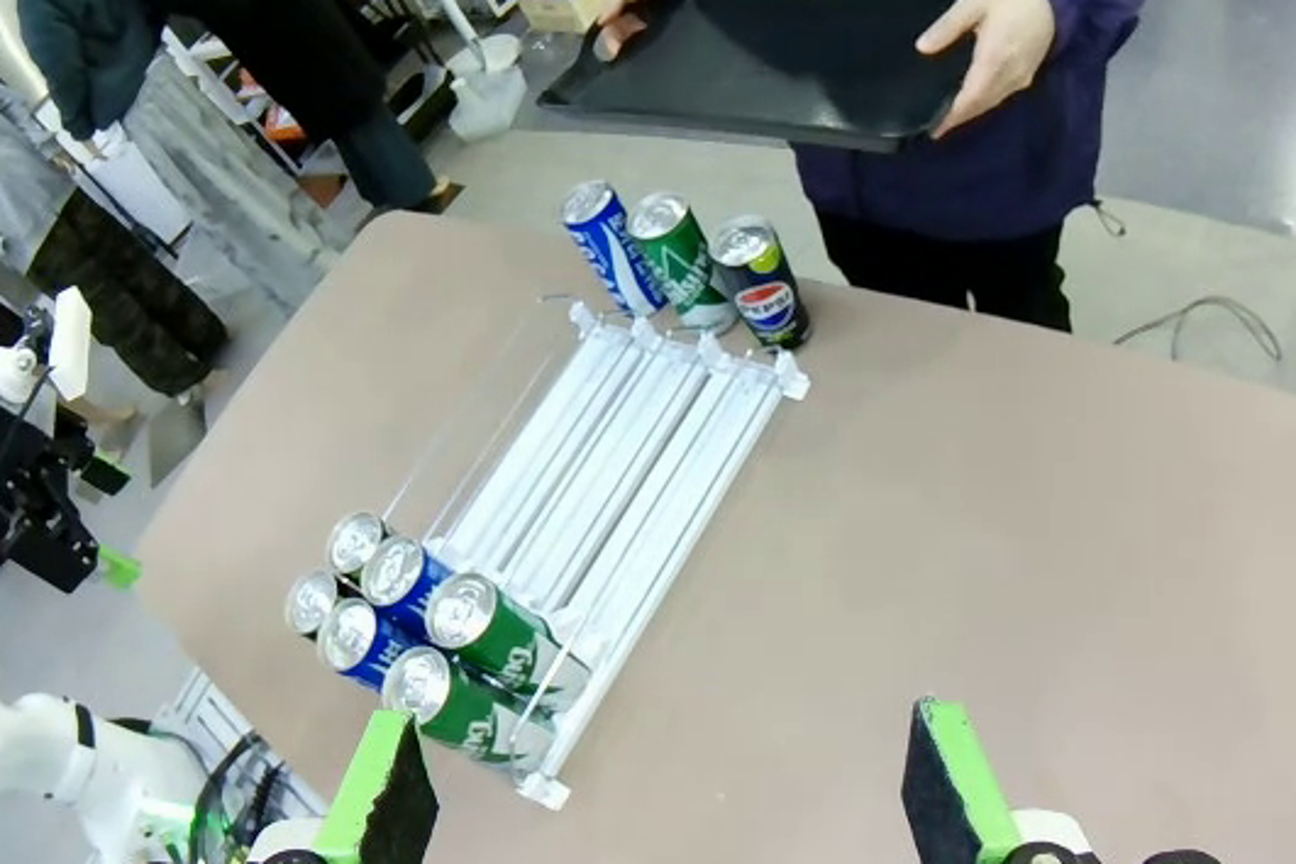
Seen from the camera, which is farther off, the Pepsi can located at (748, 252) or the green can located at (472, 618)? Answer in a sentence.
Checking the Pepsi can located at (748, 252) against the green can located at (472, 618), the farther from the camera turns out to be the Pepsi can.

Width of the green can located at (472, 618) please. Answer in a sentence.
The width of the green can located at (472, 618) is 48 mm.

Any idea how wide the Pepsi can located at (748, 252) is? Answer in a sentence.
The estimated width of the Pepsi can located at (748, 252) is 51 mm.

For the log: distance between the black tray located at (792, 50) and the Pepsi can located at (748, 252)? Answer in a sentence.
The segment joining the black tray located at (792, 50) and the Pepsi can located at (748, 252) has a length of 153 mm.

